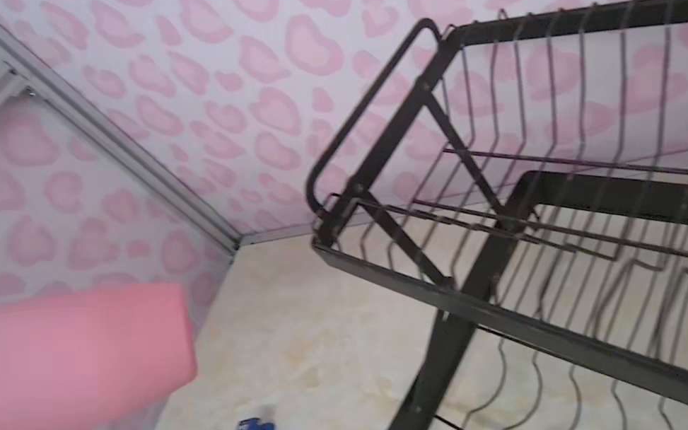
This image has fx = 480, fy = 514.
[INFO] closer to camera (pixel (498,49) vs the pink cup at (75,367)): The pink cup at (75,367).
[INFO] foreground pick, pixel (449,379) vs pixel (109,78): Pixel (449,379).
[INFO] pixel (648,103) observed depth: 45.1 cm.
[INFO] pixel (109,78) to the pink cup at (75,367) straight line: 53.5 cm.
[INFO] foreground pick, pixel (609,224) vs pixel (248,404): Pixel (609,224).
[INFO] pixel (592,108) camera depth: 47.8 cm.
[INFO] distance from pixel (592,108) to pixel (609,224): 12.0 cm.
